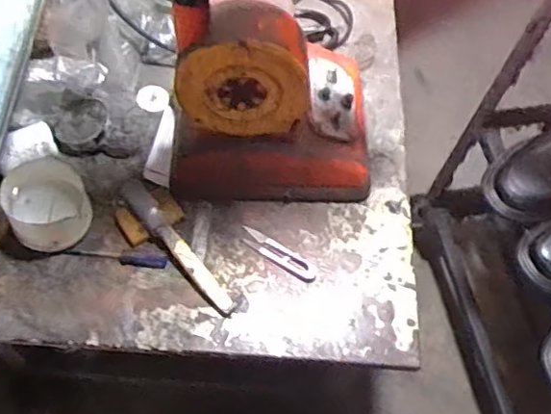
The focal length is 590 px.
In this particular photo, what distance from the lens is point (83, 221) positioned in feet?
2.178

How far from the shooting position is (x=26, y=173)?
0.668 metres

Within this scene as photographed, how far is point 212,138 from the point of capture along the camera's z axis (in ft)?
2.149

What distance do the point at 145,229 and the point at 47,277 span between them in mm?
122

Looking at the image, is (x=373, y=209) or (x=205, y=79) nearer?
(x=205, y=79)

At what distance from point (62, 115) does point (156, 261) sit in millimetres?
222

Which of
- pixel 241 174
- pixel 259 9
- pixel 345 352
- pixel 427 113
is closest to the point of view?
pixel 259 9

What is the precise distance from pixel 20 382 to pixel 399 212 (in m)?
0.628

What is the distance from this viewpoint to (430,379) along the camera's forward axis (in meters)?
1.012

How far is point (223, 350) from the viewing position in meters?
0.631

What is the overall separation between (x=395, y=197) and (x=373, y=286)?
0.117 metres

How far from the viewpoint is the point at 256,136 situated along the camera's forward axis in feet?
2.141

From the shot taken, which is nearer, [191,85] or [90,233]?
[191,85]

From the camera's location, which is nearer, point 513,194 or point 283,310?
point 283,310

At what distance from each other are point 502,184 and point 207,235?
0.371 meters

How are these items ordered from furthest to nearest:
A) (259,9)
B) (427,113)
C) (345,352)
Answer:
(427,113) > (345,352) > (259,9)

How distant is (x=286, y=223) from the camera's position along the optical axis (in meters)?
0.713

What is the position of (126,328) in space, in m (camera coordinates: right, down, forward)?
(-0.162, 0.132, 0.632)

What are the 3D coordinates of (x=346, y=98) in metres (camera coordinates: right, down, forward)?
(0.085, -0.129, 0.718)

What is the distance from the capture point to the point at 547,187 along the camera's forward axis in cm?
73.3

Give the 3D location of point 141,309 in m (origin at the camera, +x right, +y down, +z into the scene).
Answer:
(-0.148, 0.113, 0.646)

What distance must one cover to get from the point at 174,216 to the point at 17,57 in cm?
24.0

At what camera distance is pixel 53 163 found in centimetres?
69.4
